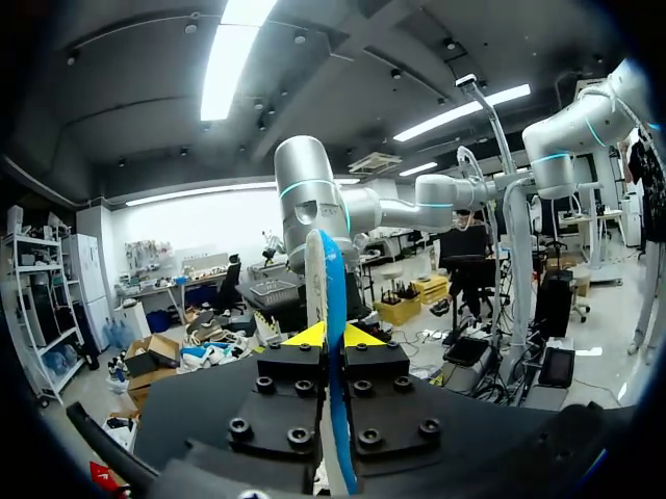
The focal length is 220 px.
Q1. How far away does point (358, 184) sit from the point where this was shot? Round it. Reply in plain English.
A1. It's roughly 6.2 m from the lens.

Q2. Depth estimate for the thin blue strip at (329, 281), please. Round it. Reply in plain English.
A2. Depth: 0.1 m.

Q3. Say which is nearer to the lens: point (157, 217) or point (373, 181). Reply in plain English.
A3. Looks like point (157, 217).

